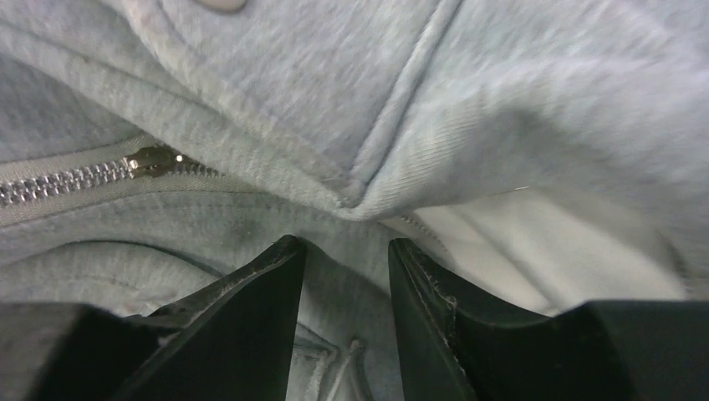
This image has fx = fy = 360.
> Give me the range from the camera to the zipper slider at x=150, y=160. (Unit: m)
It's roughly 0.120 m from the lens.
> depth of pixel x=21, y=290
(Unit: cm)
About 13.3 cm.
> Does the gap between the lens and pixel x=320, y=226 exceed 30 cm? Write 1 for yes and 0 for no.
0
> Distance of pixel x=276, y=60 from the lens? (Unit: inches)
Its depth is about 3.5 in.
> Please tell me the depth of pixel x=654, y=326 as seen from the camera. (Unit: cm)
Looks like 3.3 cm.
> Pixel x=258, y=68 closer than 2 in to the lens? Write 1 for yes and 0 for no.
0
